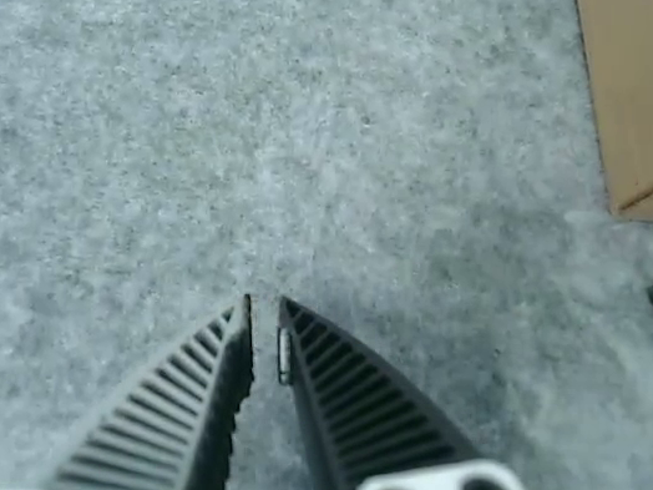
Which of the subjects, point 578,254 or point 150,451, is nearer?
point 150,451

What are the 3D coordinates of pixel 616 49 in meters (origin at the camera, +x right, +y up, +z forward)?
(0.090, 0.061, 0.180)

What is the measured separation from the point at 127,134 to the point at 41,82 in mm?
30

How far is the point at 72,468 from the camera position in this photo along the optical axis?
7.9 cm

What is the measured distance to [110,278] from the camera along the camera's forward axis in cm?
15.5

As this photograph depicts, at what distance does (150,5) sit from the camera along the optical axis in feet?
0.586

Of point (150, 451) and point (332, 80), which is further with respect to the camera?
point (332, 80)

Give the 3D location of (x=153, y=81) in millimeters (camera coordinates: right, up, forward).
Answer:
(-53, 50, 172)

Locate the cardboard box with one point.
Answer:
(646,84)

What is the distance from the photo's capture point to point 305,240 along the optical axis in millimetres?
165

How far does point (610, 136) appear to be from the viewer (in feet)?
0.589

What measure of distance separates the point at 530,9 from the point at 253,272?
0.132m

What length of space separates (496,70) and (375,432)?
0.464 ft

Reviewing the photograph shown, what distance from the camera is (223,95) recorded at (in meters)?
0.174

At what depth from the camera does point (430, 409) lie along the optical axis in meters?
0.091

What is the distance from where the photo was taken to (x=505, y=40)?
19.2 centimetres

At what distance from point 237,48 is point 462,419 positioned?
0.130m
